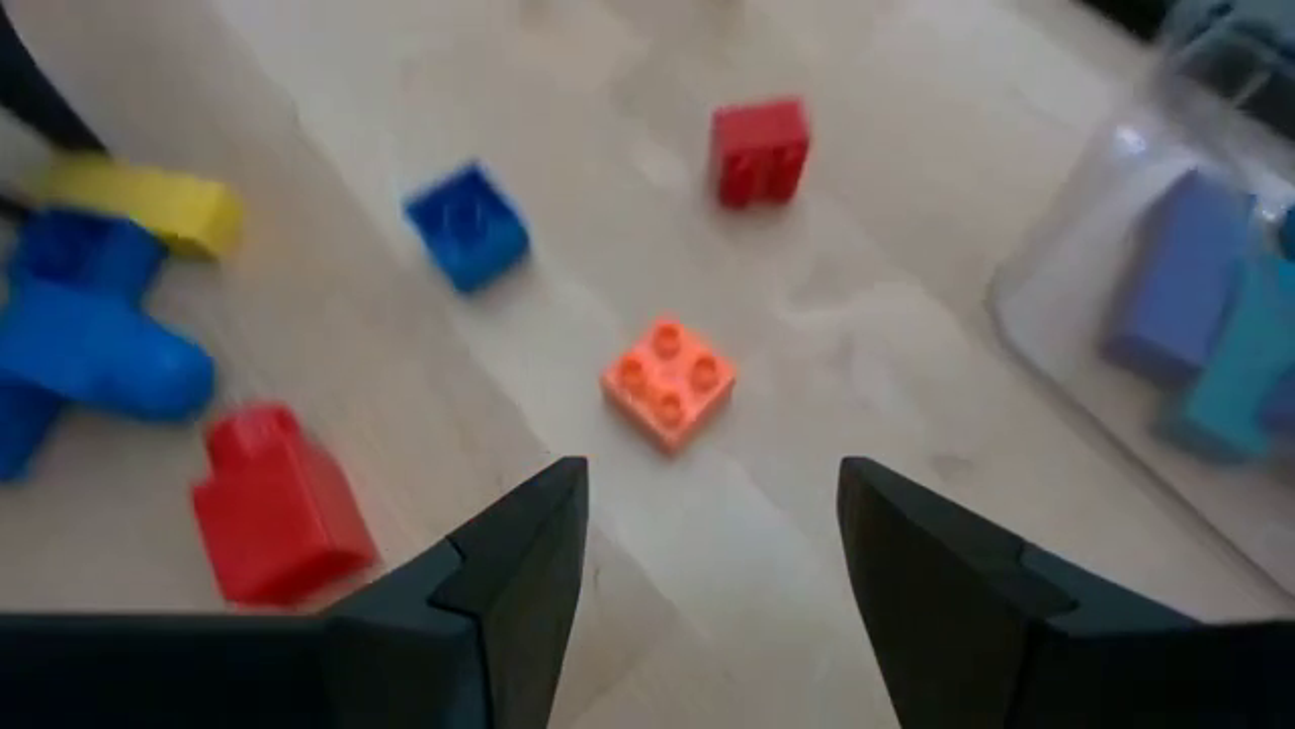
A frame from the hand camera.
1. Let's figure out how wide the orange block is. A rough figure will do. Don't use digits.
Three centimetres
2. At what distance from the camera does the orange block appear? A rough figure will do. Don't use digits.
Twenty-one centimetres
